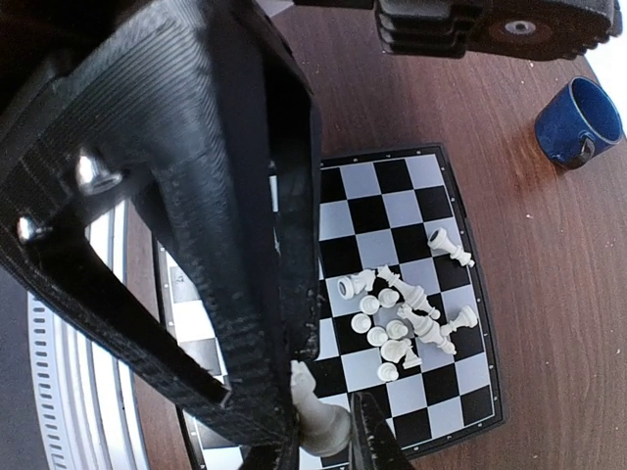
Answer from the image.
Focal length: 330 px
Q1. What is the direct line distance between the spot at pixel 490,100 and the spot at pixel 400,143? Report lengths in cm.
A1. 14.9 cm

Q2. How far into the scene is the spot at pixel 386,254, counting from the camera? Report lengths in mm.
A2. 275 mm

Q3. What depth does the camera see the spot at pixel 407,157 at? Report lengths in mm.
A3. 300 mm

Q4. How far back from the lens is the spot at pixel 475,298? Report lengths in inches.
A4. 10.6 in

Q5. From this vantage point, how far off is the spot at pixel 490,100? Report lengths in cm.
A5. 34.8 cm

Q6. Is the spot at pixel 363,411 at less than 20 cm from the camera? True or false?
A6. True

